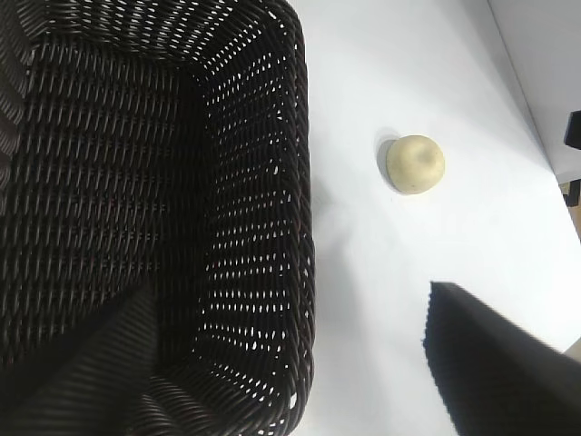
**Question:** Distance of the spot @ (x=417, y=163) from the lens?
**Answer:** 61.2 centimeters

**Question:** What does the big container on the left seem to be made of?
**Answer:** Woven wicker or similar strands

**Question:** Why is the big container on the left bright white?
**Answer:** It isn't white; the container is a very dark brown or black.

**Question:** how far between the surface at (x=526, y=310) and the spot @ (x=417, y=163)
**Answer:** 28.7 centimeters

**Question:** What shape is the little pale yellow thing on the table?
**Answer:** Round, like a ball

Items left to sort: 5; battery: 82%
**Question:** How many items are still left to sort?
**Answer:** There are 5 items left to sort.

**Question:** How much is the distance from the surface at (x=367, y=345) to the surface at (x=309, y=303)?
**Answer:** 22.8 centimeters

